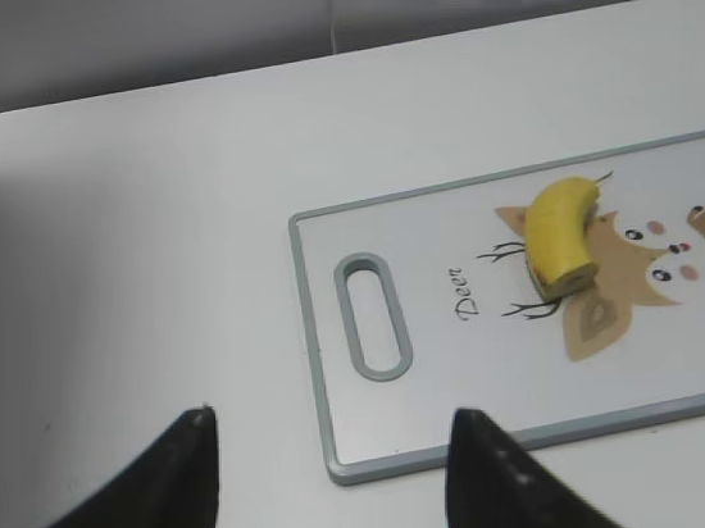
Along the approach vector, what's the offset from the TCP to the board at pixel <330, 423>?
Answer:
21.9 cm
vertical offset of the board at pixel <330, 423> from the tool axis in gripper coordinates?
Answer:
down: 13.2 cm
